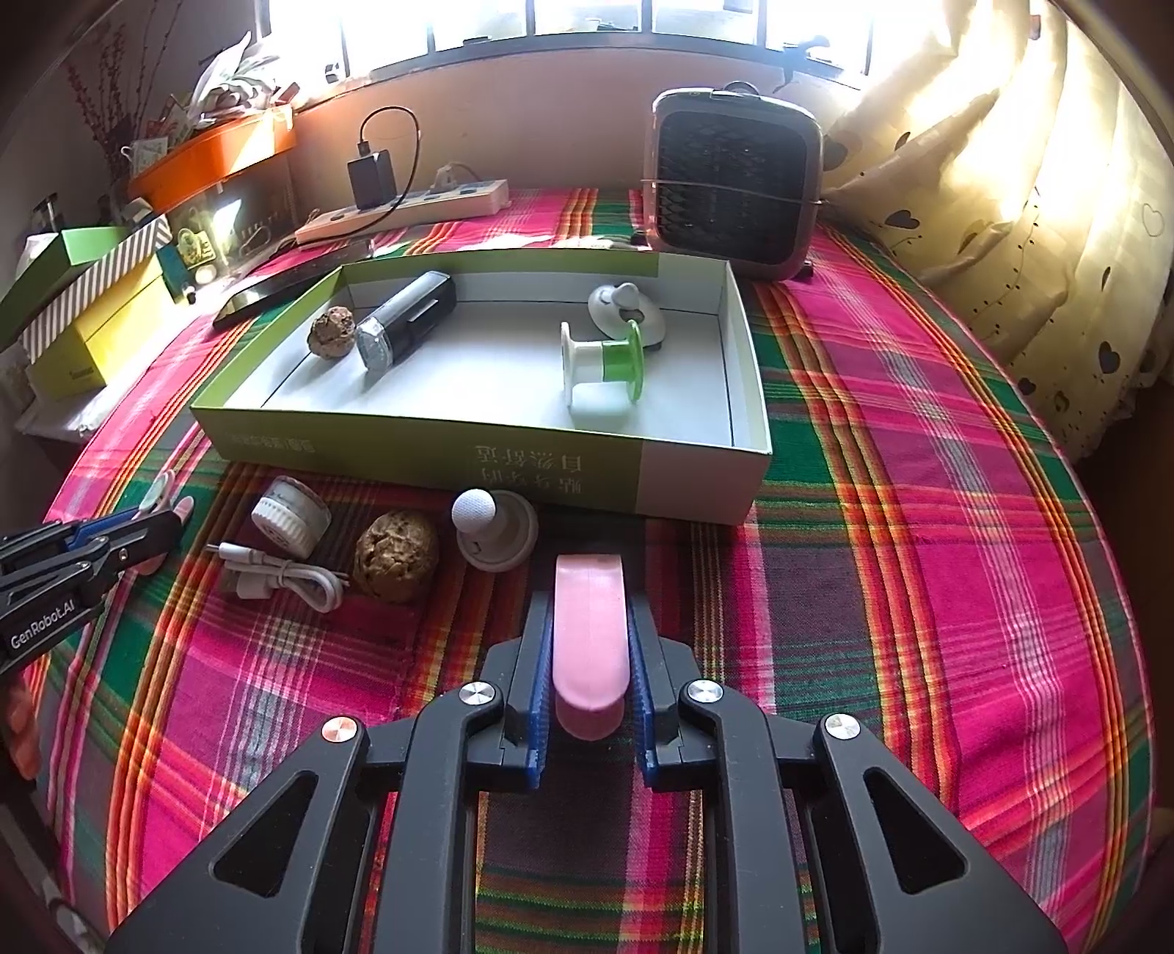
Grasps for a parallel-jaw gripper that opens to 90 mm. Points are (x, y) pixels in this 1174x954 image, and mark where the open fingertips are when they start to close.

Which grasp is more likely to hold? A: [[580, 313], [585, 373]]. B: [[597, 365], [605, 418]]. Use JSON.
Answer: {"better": "B", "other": "finger_hits_object"}

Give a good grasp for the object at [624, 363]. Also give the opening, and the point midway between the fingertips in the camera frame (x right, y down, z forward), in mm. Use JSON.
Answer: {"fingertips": [[514, 393], [690, 399]], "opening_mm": 71, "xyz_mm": [7, -38, 176]}

